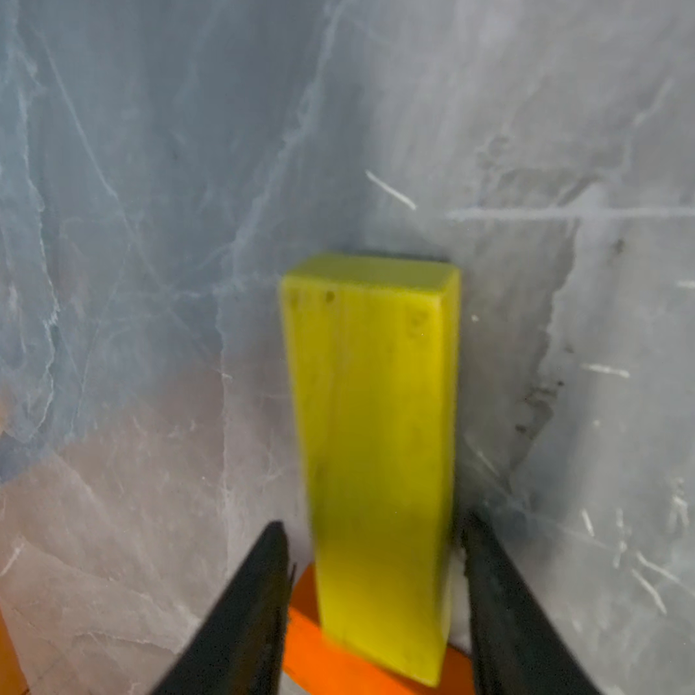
[request] How big a vertical shift, in the gripper's own frame, aims the gripper at the orange block near 340,664, in centimeters?
[reply] down 4.0 cm
[request] The yellow block near 375,430 is the target. How far do I shift sideways and vertically to align, in centimeters?
[reply] left 0.1 cm, then up 3.2 cm
[request] Tell me the sideways offset of the orange block near 340,664 relative to the end effector. Give it in centimeters.
[reply] left 1.0 cm
